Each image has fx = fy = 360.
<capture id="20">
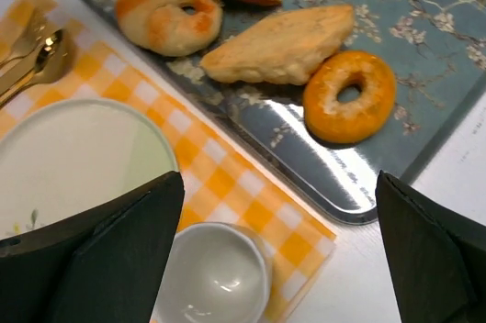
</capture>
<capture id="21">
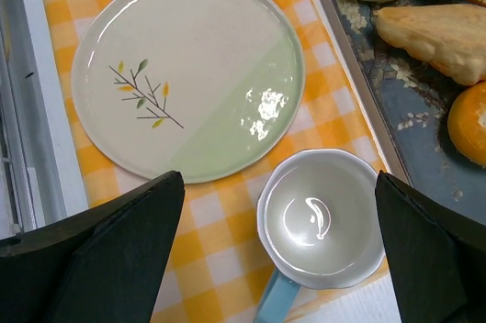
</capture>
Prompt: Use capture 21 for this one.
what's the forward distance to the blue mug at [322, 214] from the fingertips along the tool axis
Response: 64 millimetres.

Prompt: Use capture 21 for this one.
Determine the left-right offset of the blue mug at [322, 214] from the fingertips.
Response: 29 millimetres to the right.

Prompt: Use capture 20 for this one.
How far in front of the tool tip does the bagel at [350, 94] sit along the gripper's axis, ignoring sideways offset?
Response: 198 millimetres.

